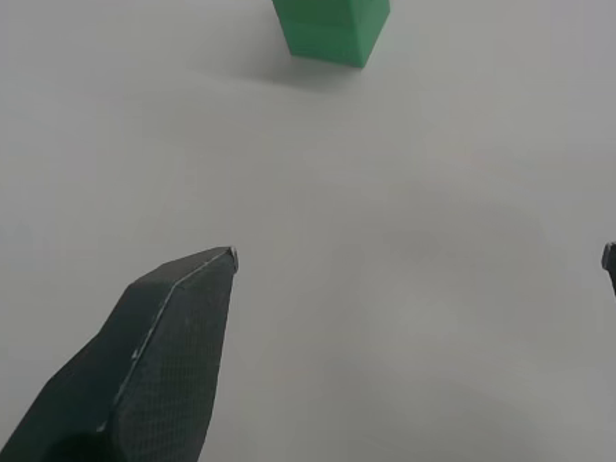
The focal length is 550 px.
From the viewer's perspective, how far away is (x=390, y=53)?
19.7cm

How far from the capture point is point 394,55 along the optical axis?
0.643 ft

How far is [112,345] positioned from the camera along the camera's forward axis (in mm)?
66

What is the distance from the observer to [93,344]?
0.068 meters

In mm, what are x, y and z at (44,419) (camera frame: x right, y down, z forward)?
(-27, 20, 59)

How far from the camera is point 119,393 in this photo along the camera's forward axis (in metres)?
0.060

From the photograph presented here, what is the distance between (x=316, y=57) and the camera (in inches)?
8.05

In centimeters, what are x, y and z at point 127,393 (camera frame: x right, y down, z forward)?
(-1.9, 1.7, 6.0)

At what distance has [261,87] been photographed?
0.206m

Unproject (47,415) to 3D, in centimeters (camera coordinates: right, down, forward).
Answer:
(-2.7, 1.9, 6.0)

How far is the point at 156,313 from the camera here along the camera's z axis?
7.0 centimetres

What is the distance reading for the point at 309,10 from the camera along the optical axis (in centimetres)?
18.5
